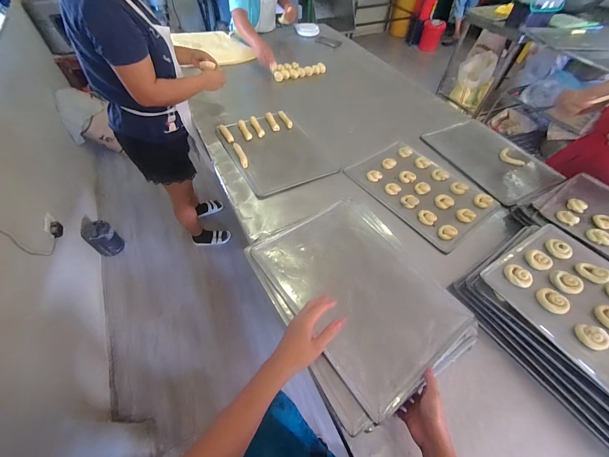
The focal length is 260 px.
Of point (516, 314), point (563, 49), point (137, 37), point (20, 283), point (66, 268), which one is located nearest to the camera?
point (516, 314)

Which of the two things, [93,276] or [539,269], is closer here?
[539,269]

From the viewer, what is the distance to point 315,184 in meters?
0.934

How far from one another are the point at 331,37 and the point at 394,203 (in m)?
1.538

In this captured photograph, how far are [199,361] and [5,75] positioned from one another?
172.2 cm

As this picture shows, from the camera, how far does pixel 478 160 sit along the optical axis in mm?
1105

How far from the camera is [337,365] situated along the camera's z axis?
20.53 inches

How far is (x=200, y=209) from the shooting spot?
6.430 feet

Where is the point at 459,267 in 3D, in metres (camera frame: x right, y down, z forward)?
(0.455, 0.113, 0.774)

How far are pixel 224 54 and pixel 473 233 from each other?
1.592m

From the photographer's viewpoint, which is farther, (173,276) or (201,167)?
(201,167)

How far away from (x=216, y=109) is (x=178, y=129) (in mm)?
191

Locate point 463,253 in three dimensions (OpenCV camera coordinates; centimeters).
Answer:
(48.4, 7.5, 80.2)

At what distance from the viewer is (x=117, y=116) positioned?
1.022 metres

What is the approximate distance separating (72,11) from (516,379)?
1518 millimetres

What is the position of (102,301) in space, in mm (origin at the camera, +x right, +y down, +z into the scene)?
(-1115, 404, 1458)

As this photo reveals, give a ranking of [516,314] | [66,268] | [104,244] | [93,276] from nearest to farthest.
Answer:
[516,314], [66,268], [93,276], [104,244]

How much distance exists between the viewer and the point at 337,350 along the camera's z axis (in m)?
0.539

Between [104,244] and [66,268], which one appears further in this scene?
[104,244]

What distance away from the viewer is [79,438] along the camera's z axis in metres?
0.779

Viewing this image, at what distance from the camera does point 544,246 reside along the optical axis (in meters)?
0.716

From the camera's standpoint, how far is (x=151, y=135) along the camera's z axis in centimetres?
108.2

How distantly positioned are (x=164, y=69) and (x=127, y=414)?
1.498 meters
